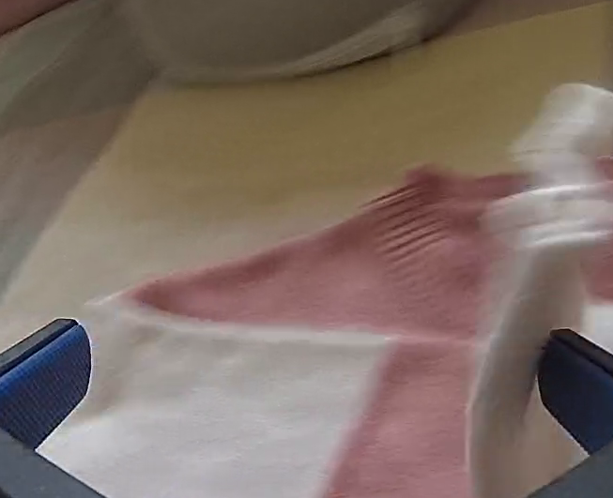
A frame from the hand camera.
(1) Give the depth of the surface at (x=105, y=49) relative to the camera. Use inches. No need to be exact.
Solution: 23
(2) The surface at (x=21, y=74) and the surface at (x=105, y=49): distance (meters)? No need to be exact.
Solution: 0.13
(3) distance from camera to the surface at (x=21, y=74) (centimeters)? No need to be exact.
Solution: 66
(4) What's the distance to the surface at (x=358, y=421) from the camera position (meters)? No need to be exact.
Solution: 0.22
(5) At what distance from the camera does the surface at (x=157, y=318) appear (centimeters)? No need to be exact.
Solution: 30
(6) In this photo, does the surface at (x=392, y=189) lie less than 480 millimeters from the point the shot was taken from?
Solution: yes
